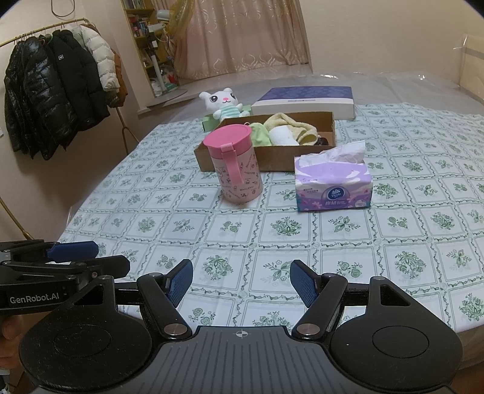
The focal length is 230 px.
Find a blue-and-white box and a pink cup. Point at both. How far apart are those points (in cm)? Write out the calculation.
Blue-and-white box: at (289, 99), depth ≈ 72.1 cm
Pink cup: at (229, 144), depth ≈ 36.9 cm
Difference in the image plane ≈ 33.9 cm
Depth difference = 72.1 − 36.9 = 35.2 cm
Straight-line distance = √(difference in the image plane² + depth difference²) = √(33.9² + 35.2²) = 48.9 cm
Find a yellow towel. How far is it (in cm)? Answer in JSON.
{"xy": [305, 133], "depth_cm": 50.2}
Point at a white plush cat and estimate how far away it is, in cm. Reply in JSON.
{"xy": [222, 103], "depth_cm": 71.4}
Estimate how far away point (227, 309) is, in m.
0.29
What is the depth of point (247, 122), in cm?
65.6
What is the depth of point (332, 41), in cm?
107.3
